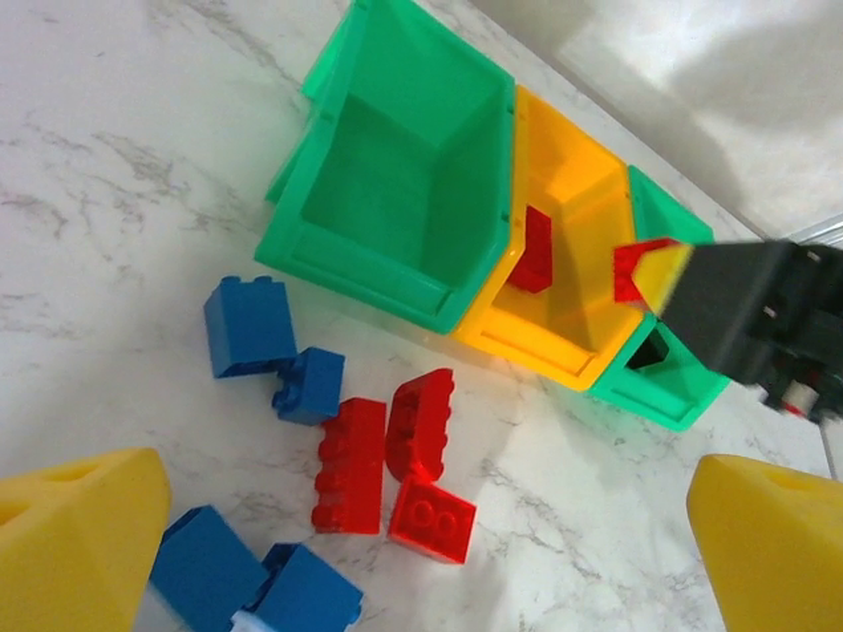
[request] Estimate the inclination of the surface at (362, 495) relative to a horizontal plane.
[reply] 0 degrees
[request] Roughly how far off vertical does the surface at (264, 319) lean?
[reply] 89 degrees
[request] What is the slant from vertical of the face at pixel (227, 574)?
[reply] 89 degrees
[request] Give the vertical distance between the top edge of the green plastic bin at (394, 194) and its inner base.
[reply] 3 inches
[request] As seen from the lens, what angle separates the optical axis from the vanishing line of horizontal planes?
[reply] 49 degrees
